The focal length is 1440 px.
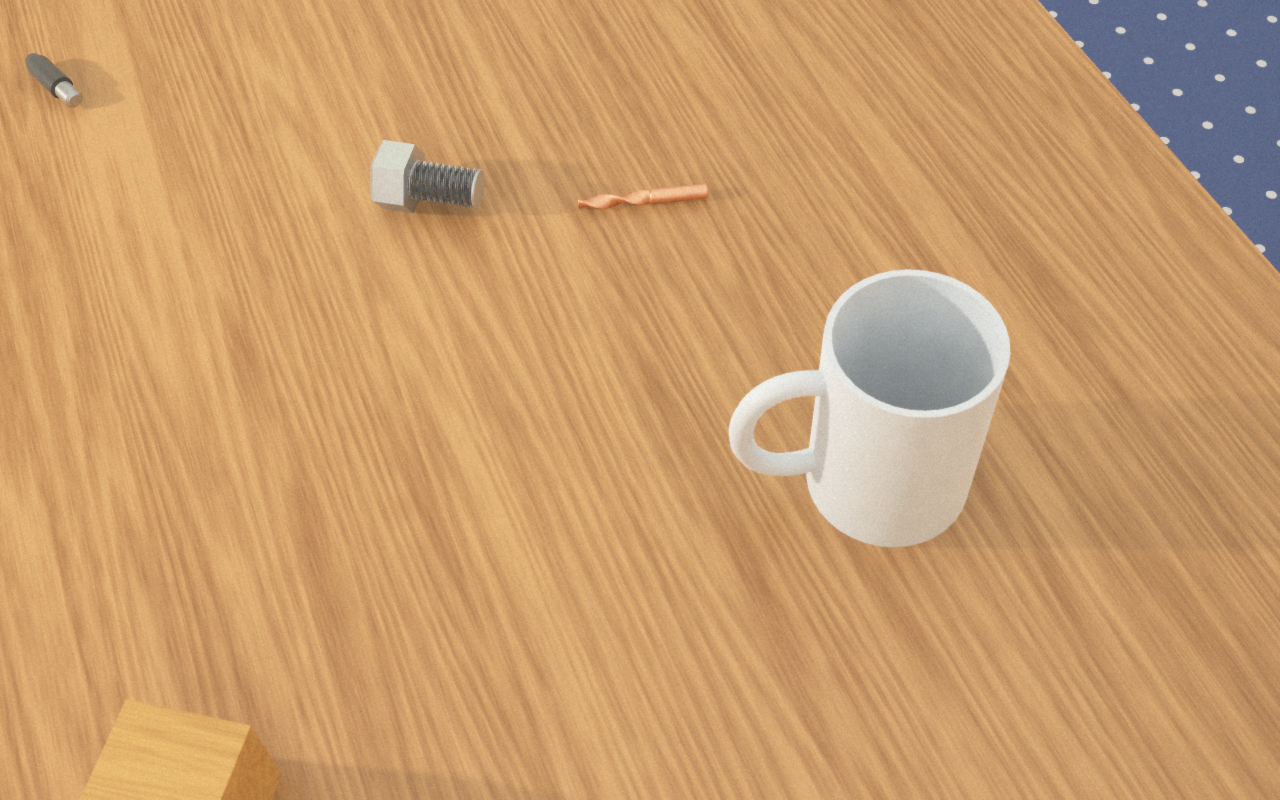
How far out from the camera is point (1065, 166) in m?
0.735

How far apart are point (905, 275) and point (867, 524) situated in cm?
10.7

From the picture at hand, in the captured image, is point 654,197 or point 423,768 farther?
point 654,197

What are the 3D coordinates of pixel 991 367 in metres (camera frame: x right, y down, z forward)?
(0.139, -0.013, 0.568)

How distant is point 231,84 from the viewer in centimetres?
78.6

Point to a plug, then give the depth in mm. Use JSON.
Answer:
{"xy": [53, 79], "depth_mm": 774}

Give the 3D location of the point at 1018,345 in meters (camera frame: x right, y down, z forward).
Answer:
(0.177, -0.025, 0.672)

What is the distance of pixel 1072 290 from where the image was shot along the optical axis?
689 mm

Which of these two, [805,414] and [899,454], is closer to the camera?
[899,454]

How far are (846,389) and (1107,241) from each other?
0.772 feet

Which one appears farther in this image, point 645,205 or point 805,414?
point 645,205

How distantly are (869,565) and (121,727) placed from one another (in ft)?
0.991

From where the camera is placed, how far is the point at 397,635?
596mm

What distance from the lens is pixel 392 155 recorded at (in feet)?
2.327

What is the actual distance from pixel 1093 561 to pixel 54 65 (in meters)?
0.595

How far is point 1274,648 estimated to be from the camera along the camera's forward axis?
0.582 meters

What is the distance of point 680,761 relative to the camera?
0.562 m

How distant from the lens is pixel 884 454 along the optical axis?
0.557m

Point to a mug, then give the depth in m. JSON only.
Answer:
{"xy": [877, 444], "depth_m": 0.553}
